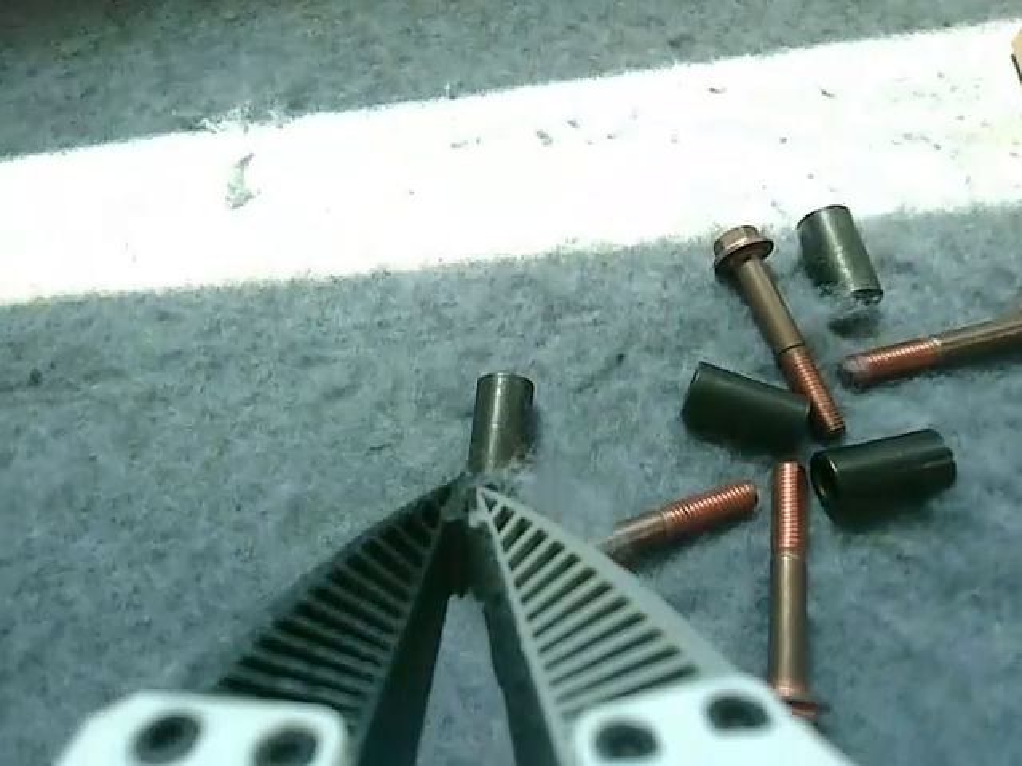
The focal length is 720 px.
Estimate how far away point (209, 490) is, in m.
0.225
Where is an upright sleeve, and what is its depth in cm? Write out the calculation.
Position in the image: (503, 418)
Edges: (497, 470), (509, 373)
Span in pixels = √((509 - 497)² + (470 - 373)²) = 98 px
Real span ≈ 3.0 cm
Distance = focal length · real span / span in pixels = 720 · 3.0 / 98 = 22.0 cm
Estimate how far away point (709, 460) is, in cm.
22.1
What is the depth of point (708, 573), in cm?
20.6
